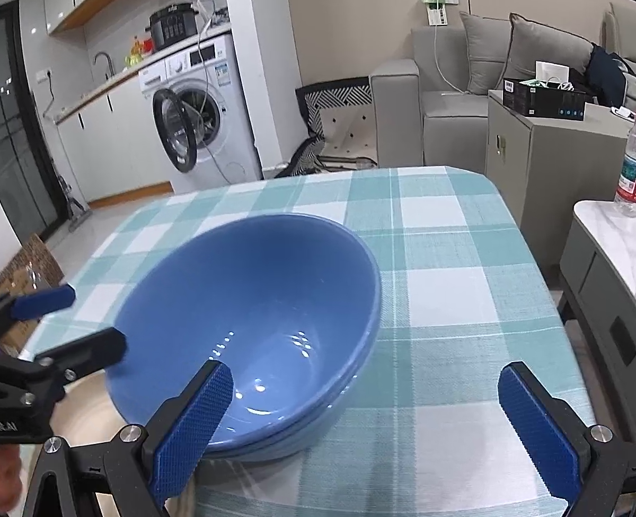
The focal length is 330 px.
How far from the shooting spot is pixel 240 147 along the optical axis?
1.610 metres

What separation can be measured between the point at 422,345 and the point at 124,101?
220.7 cm

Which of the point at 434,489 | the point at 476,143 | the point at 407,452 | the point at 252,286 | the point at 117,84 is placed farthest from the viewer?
the point at 117,84

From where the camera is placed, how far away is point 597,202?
480 millimetres

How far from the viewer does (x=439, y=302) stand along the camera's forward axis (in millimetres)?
269

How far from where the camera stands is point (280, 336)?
0.785 ft

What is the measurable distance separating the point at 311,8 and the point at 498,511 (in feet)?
7.111

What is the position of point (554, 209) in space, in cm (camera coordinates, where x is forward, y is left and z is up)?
(59.4, -53.2, 12.1)

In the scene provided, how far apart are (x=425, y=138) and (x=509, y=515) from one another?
1.251 m

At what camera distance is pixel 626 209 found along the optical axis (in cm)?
42.2

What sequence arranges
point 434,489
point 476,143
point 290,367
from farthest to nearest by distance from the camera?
point 476,143 > point 290,367 > point 434,489

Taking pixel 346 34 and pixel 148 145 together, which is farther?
pixel 148 145

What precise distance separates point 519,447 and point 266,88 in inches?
64.40

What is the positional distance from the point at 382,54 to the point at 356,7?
0.345 m

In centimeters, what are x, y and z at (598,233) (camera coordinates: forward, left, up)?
(40.8, -48.1, 5.2)

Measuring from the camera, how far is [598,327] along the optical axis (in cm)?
39.0

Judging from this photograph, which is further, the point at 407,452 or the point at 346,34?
the point at 346,34

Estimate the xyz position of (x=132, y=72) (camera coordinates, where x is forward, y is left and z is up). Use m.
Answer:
(1.480, 1.157, 1.108)

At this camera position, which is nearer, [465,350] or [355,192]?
[465,350]

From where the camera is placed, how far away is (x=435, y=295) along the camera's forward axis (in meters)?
0.276

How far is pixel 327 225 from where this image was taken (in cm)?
20.8

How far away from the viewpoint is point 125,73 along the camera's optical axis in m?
1.490

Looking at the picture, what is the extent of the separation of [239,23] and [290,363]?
1.594 metres
